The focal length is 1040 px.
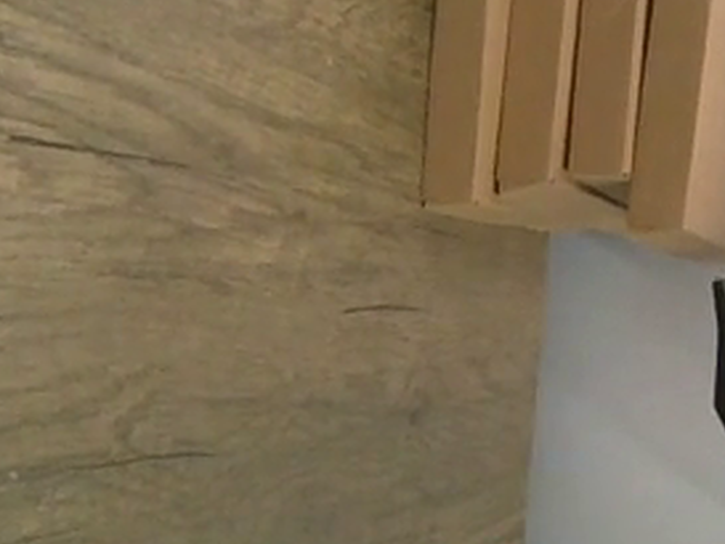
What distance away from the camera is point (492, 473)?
24.68 inches

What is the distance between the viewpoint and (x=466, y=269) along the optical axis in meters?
0.58

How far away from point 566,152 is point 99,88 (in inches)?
9.81

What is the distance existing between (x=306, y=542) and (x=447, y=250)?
0.579ft

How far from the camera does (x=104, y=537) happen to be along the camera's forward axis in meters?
0.36

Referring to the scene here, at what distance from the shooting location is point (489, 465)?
62.2 centimetres

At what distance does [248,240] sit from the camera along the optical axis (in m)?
0.42

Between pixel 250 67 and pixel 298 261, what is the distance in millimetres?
83

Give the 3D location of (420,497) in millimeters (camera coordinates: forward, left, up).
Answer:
(552, -32, -120)

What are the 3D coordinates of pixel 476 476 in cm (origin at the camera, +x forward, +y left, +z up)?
(60.9, -6.8, -12.1)

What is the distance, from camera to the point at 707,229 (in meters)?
0.52

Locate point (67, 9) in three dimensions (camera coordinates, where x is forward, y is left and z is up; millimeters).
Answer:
(340, 89, 81)

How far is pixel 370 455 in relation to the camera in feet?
1.66

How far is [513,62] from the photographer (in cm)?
52.3

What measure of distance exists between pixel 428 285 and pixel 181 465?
19.2 centimetres

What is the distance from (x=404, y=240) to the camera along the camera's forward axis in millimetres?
520

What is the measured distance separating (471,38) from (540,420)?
1.057ft

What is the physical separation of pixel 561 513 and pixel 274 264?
15.25 inches
